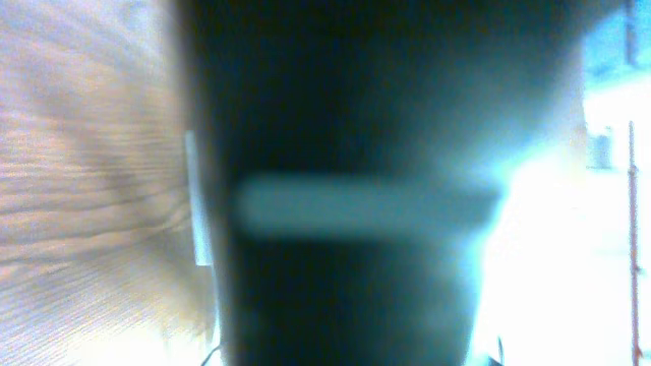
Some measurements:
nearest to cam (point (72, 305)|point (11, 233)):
point (11, 233)
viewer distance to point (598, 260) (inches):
97.2
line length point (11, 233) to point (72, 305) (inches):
3.4
